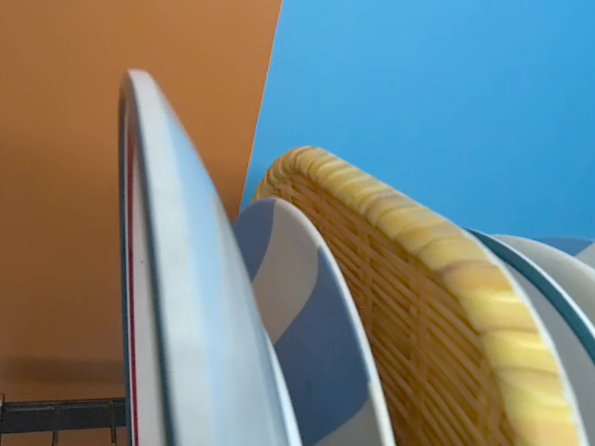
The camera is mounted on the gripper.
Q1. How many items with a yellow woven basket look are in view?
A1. Just one

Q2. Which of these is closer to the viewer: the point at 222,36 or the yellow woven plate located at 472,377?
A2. The yellow woven plate located at 472,377

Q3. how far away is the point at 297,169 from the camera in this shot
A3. About 19.7 cm

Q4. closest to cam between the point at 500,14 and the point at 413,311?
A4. The point at 413,311

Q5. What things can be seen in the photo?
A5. Several upright plates, one with a yellow woven look, and part of a dark rack in front of an orange and blue background.

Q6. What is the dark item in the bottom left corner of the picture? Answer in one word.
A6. Rack

